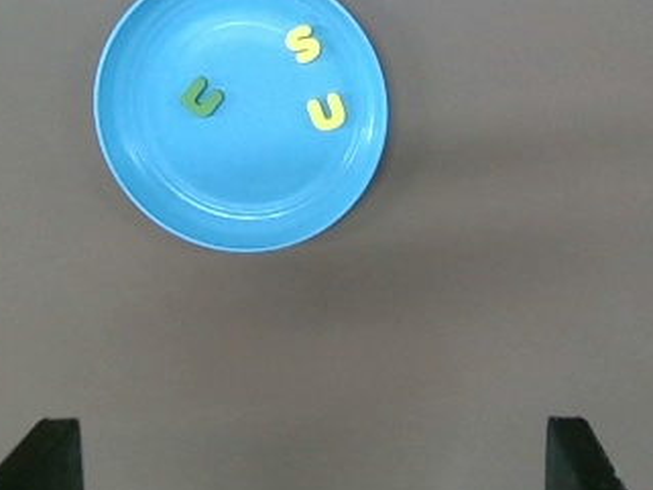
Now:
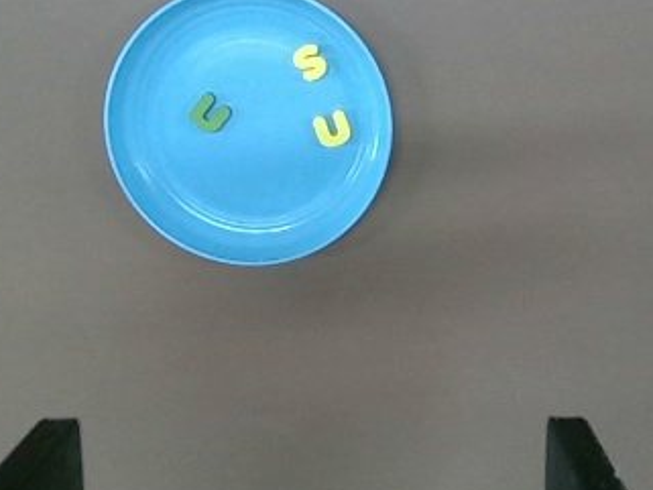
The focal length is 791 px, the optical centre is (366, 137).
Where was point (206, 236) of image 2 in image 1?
[199, 223]
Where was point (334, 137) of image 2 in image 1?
[328, 120]
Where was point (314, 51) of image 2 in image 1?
[307, 33]
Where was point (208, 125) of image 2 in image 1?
[200, 109]
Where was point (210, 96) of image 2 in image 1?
[202, 80]
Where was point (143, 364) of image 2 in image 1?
[138, 356]
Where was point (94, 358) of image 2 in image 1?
[88, 350]
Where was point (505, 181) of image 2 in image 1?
[504, 164]
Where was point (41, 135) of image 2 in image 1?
[31, 122]
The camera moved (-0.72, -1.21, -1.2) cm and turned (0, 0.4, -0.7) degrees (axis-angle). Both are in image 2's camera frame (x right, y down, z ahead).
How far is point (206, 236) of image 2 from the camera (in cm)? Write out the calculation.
Same point in image 1: (199, 223)
Lens distortion: small
Without the rotation = (199, 223) rotated by (0, -0.4, 0.7) degrees = (192, 221)
Parallax in y = 221 - 236 = -15 px
Pixels from centre = 221 - 137 = 84 px
Depth = (focal length * move down - pixels from centre * move ahead) / parallax = (791 * (-1.21) - 84 * (-1.2)) / (-15) = (-957.11 - (-100.8)) / (-15) = -856.31 / (-15) = 57.1 cm
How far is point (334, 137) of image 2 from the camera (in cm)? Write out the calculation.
Same point in image 1: (328, 120)
Lens distortion: small
Without the rotation = (328, 120) rotated by (0, -0.4, 0.7) degrees = (323, 119)
Parallax in y = 119 - 137 = -18 px
Pixels from centre = 119 - 137 = -18 px
Depth = (focal length * move down - pixels from centre * move ahead) / parallax = (791 * (-1.21) - (-18) * (-1.2)) / (-18) = (-957.11 - 21.6) / (-18) = -978.71 / (-18) = 54.4 cm
